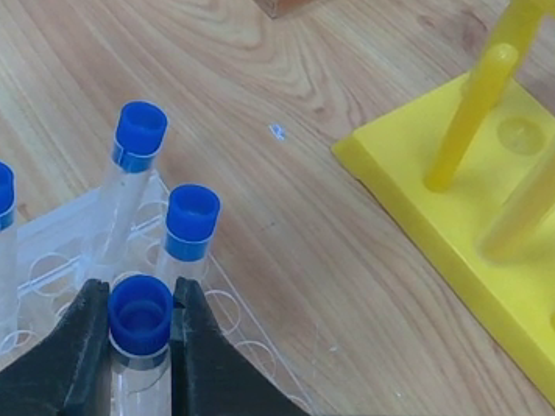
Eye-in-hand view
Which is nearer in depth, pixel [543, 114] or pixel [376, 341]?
Closer: pixel [376, 341]
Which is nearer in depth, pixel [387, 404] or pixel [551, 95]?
Closer: pixel [387, 404]
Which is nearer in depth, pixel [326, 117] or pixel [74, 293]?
Closer: pixel [74, 293]
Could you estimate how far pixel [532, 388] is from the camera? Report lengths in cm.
Its depth is about 23.8 cm.
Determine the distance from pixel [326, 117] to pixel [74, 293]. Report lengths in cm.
My estimate is 12.8 cm.
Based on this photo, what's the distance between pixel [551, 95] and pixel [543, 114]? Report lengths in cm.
They're about 2.9 cm apart.
